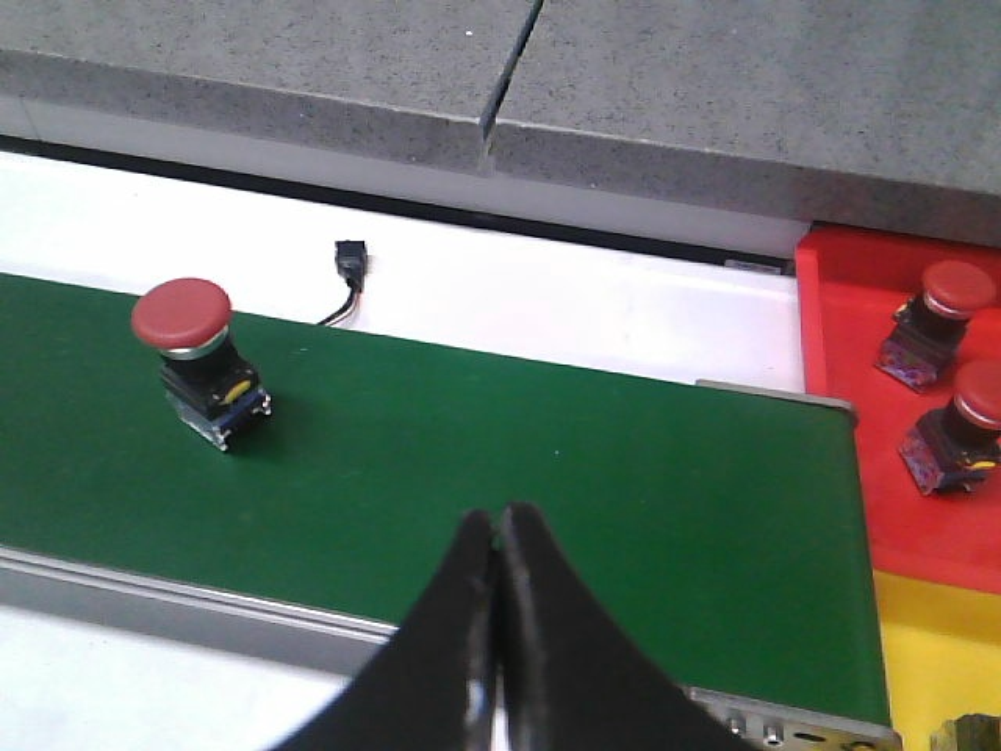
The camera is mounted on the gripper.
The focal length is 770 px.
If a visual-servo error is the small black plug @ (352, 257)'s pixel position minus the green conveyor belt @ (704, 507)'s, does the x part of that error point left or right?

left

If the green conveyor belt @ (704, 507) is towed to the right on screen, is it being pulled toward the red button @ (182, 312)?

no

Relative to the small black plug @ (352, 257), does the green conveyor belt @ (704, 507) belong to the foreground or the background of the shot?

the foreground

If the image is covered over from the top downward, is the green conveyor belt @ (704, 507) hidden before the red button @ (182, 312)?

no

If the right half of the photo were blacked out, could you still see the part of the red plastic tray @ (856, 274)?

no

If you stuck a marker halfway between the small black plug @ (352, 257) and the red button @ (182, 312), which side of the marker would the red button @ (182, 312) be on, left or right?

left

